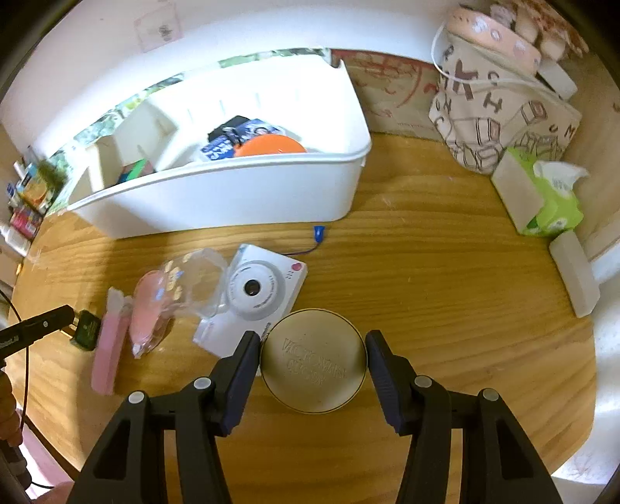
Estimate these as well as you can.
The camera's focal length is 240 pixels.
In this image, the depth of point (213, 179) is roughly 5.8 inches.
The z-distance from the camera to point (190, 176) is 5.6 inches.
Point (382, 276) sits 7.6 inches from the camera.
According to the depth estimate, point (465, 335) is 6.7 inches from the camera.
